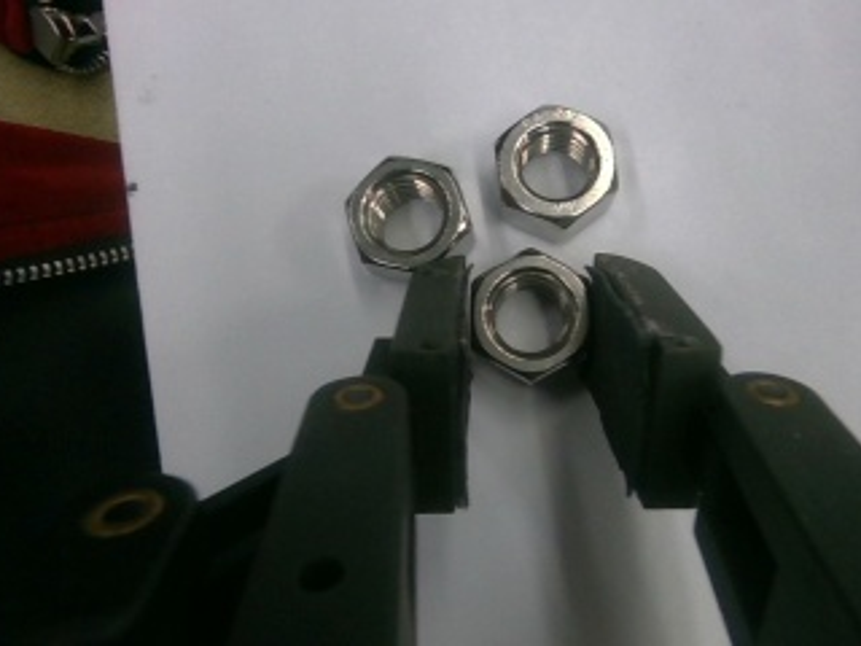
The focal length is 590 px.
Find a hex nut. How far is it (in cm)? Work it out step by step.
Pixel: (404, 181)
Opposite edges: (353, 233), (458, 191)
Size in the image = √((458 − 353)² + (233 − 191)²) = 113 px
Real size ≈ 2.0 cm
Distance from the camera = focal length × real size ÷ size in the image = 590 × 2.0 ÷ 113 = 10.4 cm
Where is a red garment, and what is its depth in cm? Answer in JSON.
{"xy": [20, 184], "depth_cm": 13.4}
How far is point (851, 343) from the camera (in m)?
0.107
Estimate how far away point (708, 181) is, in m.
0.113
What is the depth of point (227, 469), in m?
0.107
